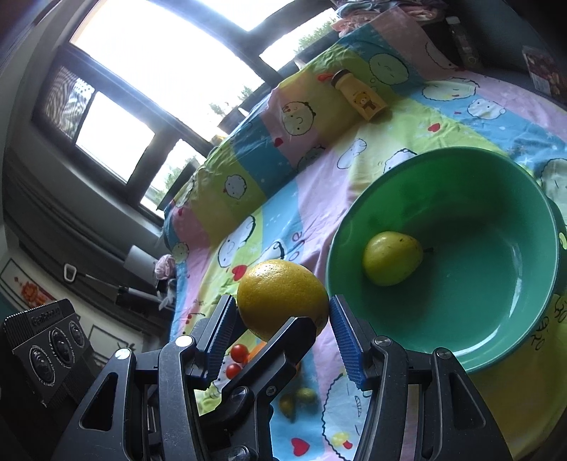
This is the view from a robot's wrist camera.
### i need the depth for the spot at 391,268
[centimeters] Use a full sentence.
The estimated depth of the spot at 391,268 from the camera is 18.5 cm.

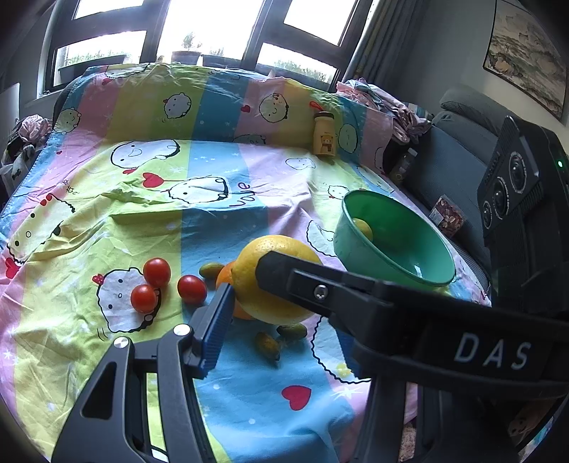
### i need the depth for the spot at 345,147
[centimeters] Use a full sentence.
The estimated depth of the spot at 345,147 from the camera is 70.9 cm.

